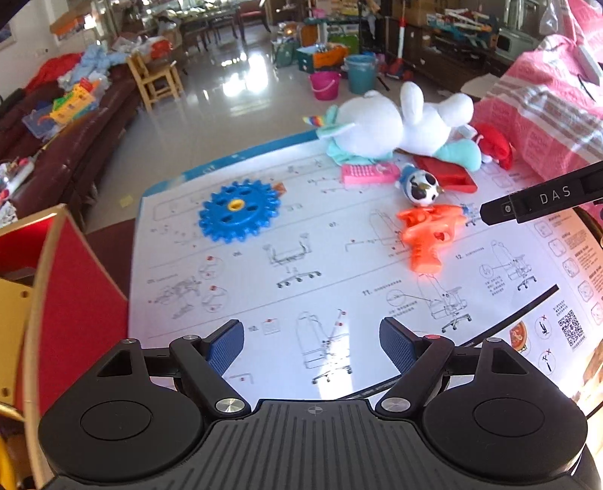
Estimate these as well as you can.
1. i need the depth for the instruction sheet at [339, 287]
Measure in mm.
319 millimeters
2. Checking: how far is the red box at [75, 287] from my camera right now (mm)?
190 millimeters
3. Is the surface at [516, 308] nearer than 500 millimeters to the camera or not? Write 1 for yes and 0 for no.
1
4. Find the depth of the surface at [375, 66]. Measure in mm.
1487 millimeters
